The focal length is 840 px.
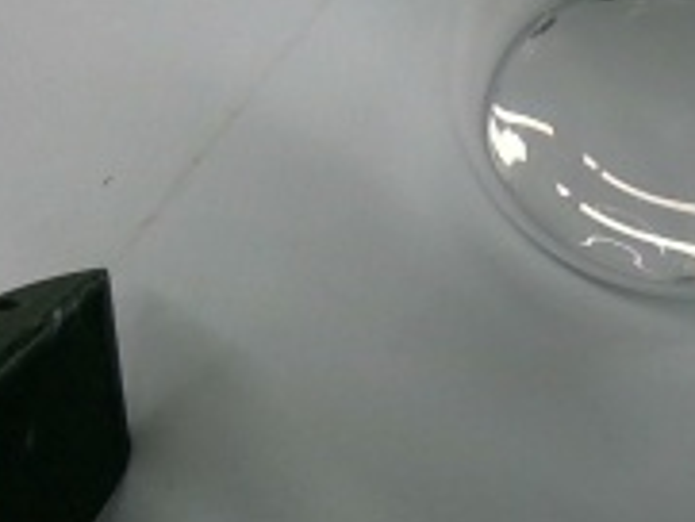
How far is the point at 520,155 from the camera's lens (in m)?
0.11

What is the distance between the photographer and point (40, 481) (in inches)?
2.83

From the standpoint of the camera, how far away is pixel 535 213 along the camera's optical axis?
0.361 feet

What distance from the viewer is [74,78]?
0.13m

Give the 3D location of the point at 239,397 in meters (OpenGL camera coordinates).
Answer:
(-0.013, -0.016, -0.103)

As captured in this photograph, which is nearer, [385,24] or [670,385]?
[670,385]

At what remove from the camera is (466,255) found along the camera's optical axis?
4.27 inches

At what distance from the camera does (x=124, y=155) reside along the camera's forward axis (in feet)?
0.39

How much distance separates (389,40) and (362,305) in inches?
1.67

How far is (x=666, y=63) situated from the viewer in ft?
0.39

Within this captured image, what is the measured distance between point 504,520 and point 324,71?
0.222 ft

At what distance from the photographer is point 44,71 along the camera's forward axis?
0.415 ft

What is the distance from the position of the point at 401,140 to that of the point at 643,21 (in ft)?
0.14

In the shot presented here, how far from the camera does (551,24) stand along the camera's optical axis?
0.12 m

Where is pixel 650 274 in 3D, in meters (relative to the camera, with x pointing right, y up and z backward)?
(0.040, -0.002, -0.105)

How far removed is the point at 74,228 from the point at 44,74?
0.03 meters

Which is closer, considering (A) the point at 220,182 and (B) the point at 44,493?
(B) the point at 44,493

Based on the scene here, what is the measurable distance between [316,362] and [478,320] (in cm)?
2.1

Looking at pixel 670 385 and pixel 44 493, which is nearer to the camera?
pixel 44 493

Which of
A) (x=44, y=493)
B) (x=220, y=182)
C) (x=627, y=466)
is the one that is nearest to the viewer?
(x=44, y=493)

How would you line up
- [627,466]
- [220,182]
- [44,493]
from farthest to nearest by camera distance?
1. [220,182]
2. [627,466]
3. [44,493]

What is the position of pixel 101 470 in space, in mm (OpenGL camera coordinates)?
(-24, -20, -86)

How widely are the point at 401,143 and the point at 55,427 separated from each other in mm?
61
